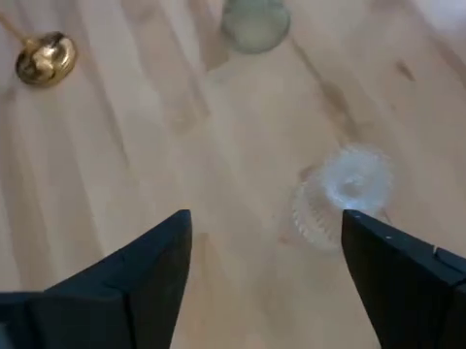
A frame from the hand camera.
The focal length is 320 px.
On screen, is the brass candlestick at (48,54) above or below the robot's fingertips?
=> above
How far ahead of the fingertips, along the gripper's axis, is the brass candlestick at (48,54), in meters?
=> around 0.253 m
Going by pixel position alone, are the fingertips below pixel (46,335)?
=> no
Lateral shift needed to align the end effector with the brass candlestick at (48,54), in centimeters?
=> left 21.7 cm
